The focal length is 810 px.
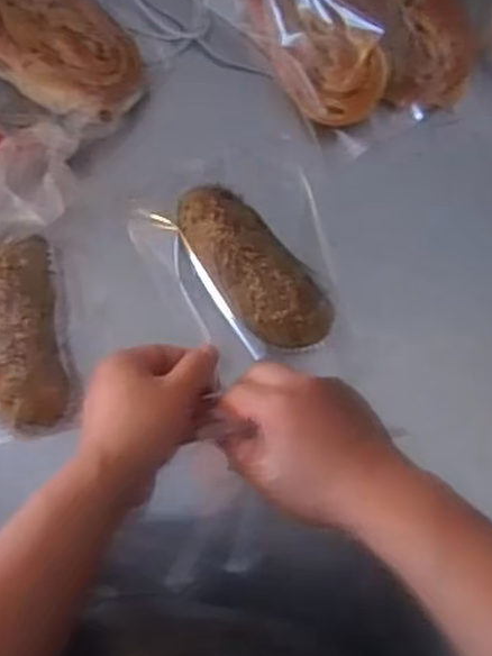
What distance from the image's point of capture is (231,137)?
65.4 cm

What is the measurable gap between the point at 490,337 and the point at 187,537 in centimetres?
28.0

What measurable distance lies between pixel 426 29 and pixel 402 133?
0.083 meters

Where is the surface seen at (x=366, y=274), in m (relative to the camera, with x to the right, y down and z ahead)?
(0.094, -0.044, 0.640)

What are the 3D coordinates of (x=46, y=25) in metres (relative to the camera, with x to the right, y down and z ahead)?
(-0.157, -0.239, 0.607)

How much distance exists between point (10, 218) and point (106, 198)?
0.311ft

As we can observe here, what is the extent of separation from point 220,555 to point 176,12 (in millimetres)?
443

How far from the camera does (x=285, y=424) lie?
51.1cm

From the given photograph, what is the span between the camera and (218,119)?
655 mm

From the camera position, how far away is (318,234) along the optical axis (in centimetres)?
64.6

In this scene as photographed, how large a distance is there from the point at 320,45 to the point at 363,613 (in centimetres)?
44.1

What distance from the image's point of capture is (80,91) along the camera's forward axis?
590 millimetres

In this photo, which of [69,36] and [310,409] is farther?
[69,36]

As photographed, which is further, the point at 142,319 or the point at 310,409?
the point at 142,319

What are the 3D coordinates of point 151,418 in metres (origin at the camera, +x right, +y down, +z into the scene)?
(-0.062, 0.056, 0.531)

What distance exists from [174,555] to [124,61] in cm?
38.6

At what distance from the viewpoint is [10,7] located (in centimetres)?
59.8

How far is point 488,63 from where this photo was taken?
0.642 m

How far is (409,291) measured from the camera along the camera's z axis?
639 mm

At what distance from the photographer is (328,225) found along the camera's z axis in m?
0.645
